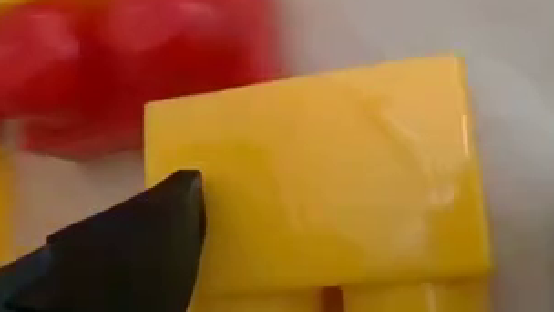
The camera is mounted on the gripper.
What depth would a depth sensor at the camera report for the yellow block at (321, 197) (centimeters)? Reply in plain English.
10.1 centimetres from the camera.

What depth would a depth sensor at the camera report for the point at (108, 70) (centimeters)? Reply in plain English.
11.8 centimetres from the camera.

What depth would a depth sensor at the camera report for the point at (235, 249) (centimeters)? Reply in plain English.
10.5 centimetres from the camera.

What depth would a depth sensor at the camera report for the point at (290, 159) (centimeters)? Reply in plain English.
10.3 centimetres from the camera.

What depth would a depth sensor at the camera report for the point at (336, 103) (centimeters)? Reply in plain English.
10.1 centimetres from the camera.

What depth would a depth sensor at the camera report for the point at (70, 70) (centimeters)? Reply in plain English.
11.4 centimetres from the camera.

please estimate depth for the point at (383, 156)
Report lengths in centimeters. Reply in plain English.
The depth is 9.8 centimetres.

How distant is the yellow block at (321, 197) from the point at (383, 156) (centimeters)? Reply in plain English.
That's roughly 1.3 centimetres.

